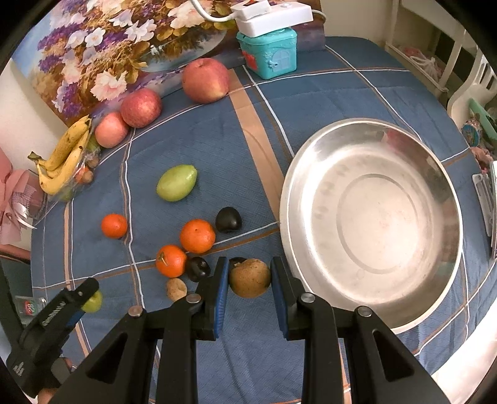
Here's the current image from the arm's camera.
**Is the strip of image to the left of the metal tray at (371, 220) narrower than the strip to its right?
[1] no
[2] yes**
[1]

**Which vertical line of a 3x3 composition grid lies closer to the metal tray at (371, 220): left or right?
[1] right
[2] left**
[1]

